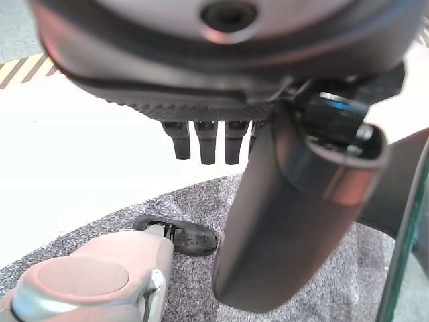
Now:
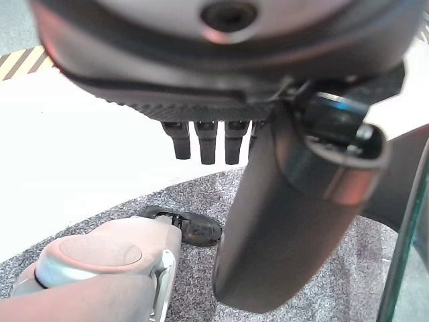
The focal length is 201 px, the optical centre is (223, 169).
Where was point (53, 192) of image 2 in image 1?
[44, 202]
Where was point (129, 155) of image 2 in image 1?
[121, 163]
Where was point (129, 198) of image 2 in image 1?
[121, 207]
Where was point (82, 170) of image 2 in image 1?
[74, 178]
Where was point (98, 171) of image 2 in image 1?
[90, 180]
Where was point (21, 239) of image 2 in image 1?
[12, 250]
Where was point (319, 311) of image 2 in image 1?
out of view
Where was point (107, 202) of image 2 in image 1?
[99, 212]
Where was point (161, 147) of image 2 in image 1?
[155, 155]
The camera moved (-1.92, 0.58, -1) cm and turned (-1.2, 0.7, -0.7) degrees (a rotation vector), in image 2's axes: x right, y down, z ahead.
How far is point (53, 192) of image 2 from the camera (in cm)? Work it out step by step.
Match in image 1: (44, 202)
Lens distortion: small
Without the rotation = (44, 202) rotated by (1.2, -0.7, 0.7) degrees = (40, 196)
Shift in x = 40 - 53 = -13 px
Pixels from centre = 40 - 223 = -183 px
Depth = (focal length * move right - pixels from centre * move ahead) / shift = (201 * (-1.92) - (-183) * (-1)) / (-13) = (-385.92 - 183) / (-13) = -568.92 / (-13) = 43.8 cm
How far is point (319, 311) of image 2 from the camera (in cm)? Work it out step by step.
Match in image 1: out of view, so can't triangulate
Estimated depth ≈ 47.4 cm
